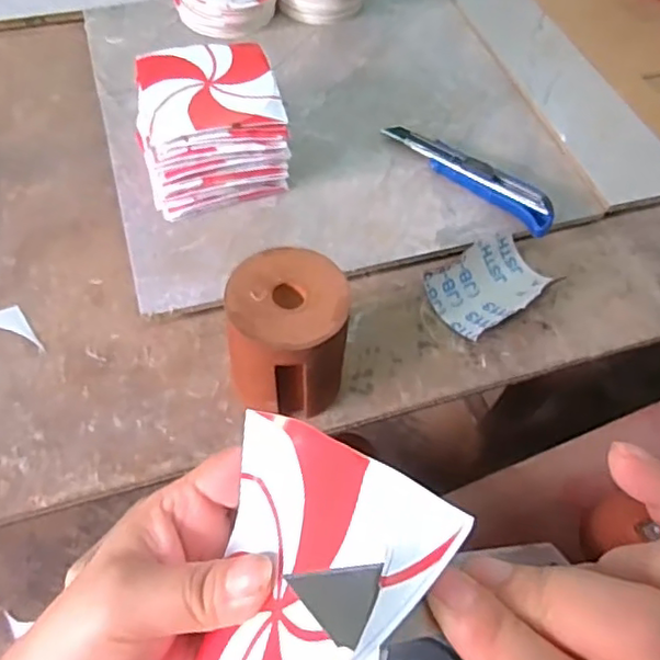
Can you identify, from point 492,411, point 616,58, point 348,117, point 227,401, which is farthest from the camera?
point 492,411

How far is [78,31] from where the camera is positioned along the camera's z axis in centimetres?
65.9

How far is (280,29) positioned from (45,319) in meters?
0.39

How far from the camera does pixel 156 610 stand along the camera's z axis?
0.678 feet

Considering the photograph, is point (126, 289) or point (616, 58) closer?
point (126, 289)

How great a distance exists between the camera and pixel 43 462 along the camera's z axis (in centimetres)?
44.1

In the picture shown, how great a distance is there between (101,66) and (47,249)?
0.699ft

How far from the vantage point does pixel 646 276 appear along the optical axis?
21.39 inches

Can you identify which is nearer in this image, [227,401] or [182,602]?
[182,602]

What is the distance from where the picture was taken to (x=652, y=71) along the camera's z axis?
2.161ft

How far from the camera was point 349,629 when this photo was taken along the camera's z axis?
0.476ft

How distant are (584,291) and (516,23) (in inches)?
13.35

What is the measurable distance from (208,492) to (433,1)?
64.9 centimetres

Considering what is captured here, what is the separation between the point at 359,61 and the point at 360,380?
35.1 cm

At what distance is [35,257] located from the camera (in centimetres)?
52.4

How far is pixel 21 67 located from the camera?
638 millimetres

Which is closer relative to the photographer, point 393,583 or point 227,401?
point 393,583

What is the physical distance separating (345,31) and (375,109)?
4.73 inches

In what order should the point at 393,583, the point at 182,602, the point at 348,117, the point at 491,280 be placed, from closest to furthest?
the point at 393,583 → the point at 182,602 → the point at 491,280 → the point at 348,117

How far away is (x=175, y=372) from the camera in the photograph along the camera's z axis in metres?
0.48

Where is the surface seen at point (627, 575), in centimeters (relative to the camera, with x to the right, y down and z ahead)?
(7.1, 5.8, 15.9)

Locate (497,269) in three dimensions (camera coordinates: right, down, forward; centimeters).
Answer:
(13.9, -5.2, 53.9)

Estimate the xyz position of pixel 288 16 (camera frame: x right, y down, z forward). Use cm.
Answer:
(-4.4, -33.5, 67.6)
